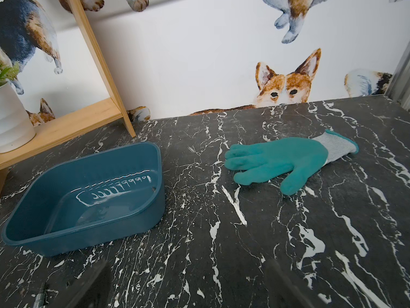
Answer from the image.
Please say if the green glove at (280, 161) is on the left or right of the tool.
right
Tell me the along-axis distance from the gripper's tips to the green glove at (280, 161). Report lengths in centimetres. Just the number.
22.9
